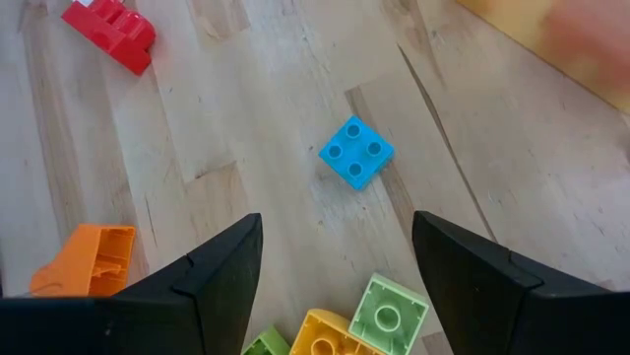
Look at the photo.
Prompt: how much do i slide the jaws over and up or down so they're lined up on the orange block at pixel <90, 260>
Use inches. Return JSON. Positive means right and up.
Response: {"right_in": -6.2, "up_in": -2.7}

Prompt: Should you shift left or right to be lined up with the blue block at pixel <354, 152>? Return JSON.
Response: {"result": "right"}

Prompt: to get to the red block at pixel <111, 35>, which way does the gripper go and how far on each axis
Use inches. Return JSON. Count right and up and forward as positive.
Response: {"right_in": -6.3, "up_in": 2.8, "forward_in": 6.3}

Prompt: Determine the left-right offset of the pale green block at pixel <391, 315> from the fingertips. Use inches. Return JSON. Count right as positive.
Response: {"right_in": 1.2}

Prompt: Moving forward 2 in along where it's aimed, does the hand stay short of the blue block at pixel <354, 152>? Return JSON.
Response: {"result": true}

